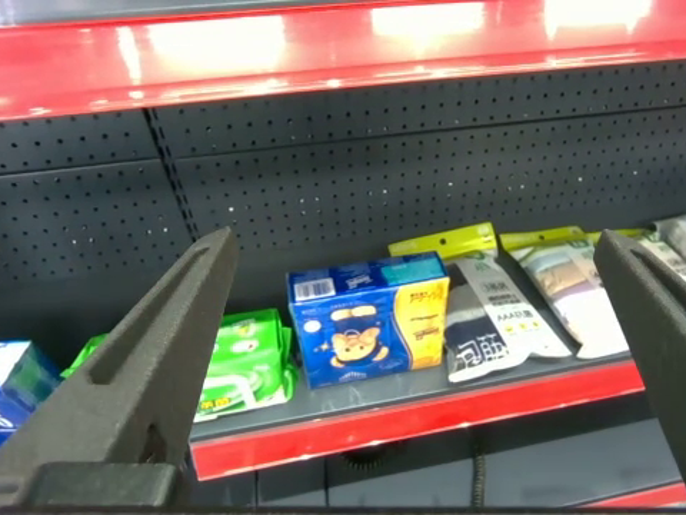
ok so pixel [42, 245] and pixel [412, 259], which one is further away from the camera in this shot pixel [42, 245]
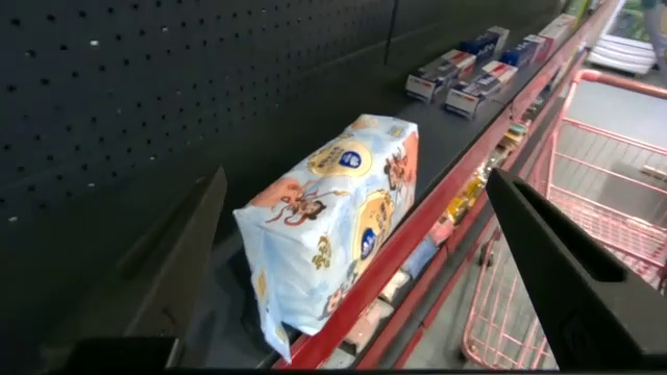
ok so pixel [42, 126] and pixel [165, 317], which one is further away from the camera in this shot pixel [42, 126]
